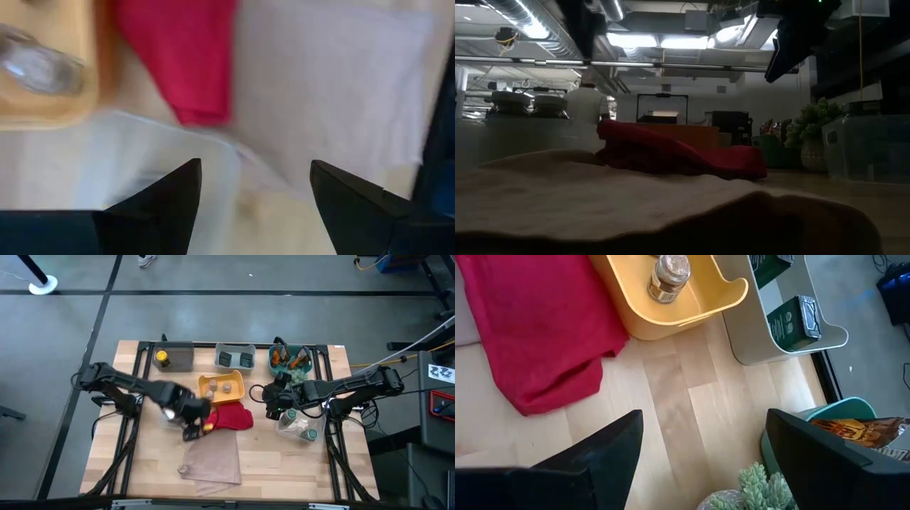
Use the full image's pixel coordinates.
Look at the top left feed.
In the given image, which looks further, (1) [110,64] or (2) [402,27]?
(2) [402,27]

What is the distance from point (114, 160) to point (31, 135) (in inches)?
3.49

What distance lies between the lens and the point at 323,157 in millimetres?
278

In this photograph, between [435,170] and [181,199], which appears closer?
[181,199]

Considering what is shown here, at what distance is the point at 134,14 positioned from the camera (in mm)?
202

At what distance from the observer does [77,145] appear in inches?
9.74

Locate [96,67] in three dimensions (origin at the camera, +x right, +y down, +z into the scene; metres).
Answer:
(-0.112, -0.052, 0.191)

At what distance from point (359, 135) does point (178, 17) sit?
0.242m

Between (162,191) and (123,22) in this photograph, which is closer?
(162,191)

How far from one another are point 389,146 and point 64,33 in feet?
1.281

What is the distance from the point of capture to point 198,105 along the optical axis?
7.79 inches

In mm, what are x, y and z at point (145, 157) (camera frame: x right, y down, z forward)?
(-94, 30, 256)

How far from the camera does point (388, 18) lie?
0.264 meters

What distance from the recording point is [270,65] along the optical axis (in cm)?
25.6

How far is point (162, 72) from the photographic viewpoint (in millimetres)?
208

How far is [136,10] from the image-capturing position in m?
0.201

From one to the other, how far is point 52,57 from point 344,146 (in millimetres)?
313
